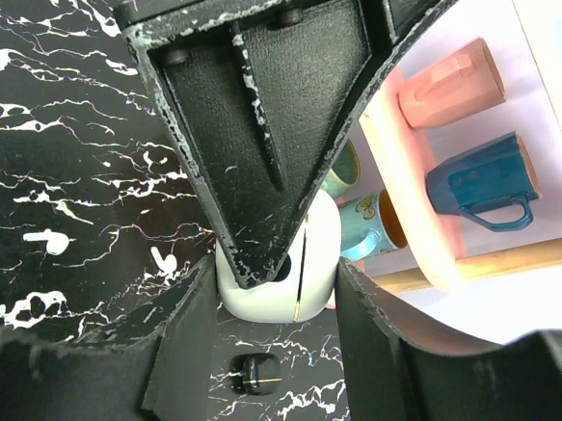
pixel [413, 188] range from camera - 443 mm
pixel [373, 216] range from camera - 478 mm
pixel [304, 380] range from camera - 493 mm
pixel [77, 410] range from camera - 50 mm
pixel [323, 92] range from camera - 103 mm
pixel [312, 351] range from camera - 522 mm
